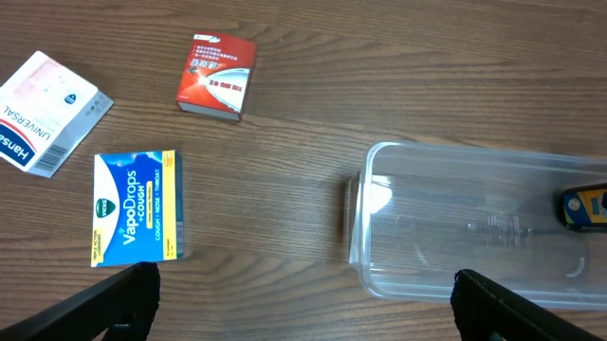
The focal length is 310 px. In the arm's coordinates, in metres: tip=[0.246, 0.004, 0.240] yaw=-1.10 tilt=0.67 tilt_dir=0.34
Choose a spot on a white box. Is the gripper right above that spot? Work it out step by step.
White box: pixel (53, 105)
Going straight down, the gripper lands at: (280, 248)
Gap right in the picture ≈ -0.234 m
Gap up in the picture ≈ 0.142 m
Picture right, in the arm's axes = (cos(yaw), sin(yaw)) = (cos(-1.10), sin(-1.10)) = (0.454, -0.891)
Picture up, in the arm's axes = (-sin(yaw), cos(yaw)) = (0.891, 0.454)
Move = gap right · picture right + gap up · picture up = -0.234 · (0.454, -0.891) + 0.142 · (0.891, 0.454) = (0.020, 0.273) m
New position = tip + move = (0.246, 0.004) + (0.020, 0.273) = (0.266, 0.277) m
Distance to move = √(0.020² + 0.273²) = 0.274 m
Lined up (within 0.02 m)? 0.274 ≥ 0.02, so no
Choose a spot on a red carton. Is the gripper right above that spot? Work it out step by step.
Red carton: pixel (218, 71)
Going straight down, the gripper lands at: (280, 248)
Gap right in the picture ≈ -0.072 m
Gap up in the picture ≈ 0.189 m
Picture right, in the arm's axes = (cos(yaw), sin(yaw)) = (cos(-1.10), sin(-1.10)) = (0.454, -0.891)
Picture up, in the arm's axes = (-sin(yaw), cos(yaw)) = (0.891, 0.454)
Move = gap right · picture right + gap up · picture up = -0.072 · (0.454, -0.891) + 0.189 · (0.891, 0.454) = (0.136, 0.150) m
New position = tip + move = (0.246, 0.004) + (0.136, 0.150) = (0.382, 0.154) m
Distance to move = √(0.136² + 0.150²) = 0.202 m
Lined up (within 0.02 m)? 0.202 ≥ 0.02, so no
